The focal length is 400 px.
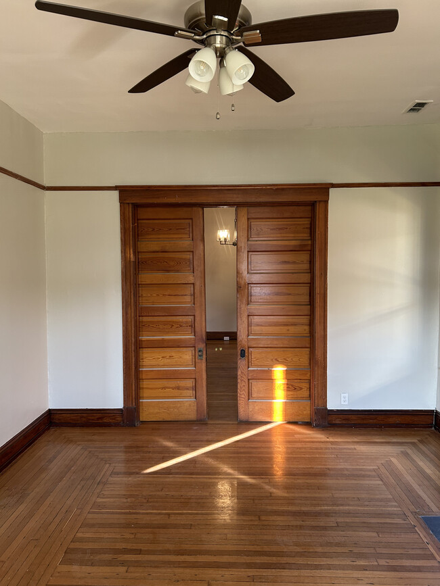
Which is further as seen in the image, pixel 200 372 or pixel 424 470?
pixel 200 372

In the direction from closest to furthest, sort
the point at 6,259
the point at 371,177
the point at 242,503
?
1. the point at 242,503
2. the point at 6,259
3. the point at 371,177

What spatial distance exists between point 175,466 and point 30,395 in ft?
5.18

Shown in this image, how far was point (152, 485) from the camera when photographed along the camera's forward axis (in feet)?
10.0

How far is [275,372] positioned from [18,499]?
2537 millimetres

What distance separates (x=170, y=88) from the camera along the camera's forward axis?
10.3 feet

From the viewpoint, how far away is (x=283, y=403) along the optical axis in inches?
168

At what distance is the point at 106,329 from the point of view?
166 inches

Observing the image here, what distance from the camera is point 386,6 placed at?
2.20m

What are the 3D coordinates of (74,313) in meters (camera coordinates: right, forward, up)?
(-1.52, 4.21, -0.22)

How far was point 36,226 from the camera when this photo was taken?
13.0ft

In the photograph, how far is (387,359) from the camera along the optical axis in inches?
163

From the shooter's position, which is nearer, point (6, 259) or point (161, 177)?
point (6, 259)

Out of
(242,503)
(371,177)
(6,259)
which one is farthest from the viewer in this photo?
(371,177)

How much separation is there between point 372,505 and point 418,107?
329 cm

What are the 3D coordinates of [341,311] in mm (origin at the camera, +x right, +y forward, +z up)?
(1247, 4137, -188)

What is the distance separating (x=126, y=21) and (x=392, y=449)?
3775 millimetres

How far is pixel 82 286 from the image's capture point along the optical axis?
4.20m

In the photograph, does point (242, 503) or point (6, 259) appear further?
point (6, 259)

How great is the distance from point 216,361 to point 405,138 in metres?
4.59

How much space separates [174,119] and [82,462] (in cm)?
320

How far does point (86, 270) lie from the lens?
13.8 ft

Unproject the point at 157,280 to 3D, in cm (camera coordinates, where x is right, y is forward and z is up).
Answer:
(-67, 430, 14)
